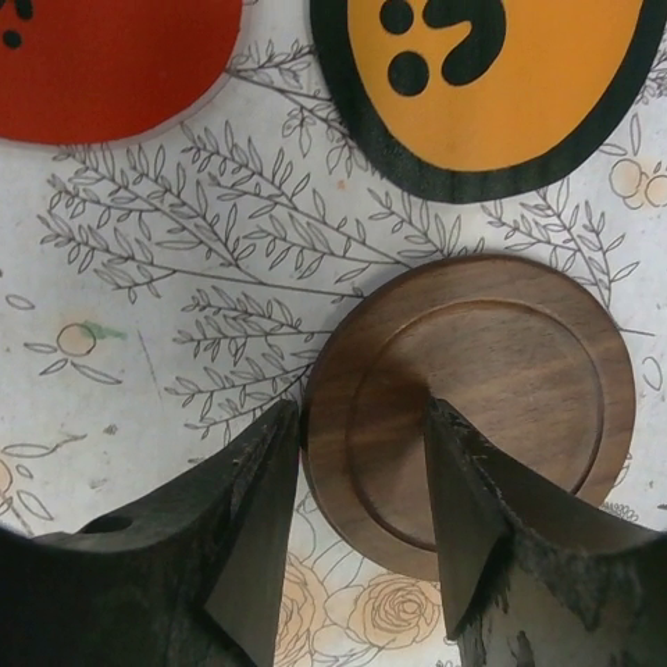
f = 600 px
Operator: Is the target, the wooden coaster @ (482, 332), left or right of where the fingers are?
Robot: right
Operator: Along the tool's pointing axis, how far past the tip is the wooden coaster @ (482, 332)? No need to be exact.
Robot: 17mm
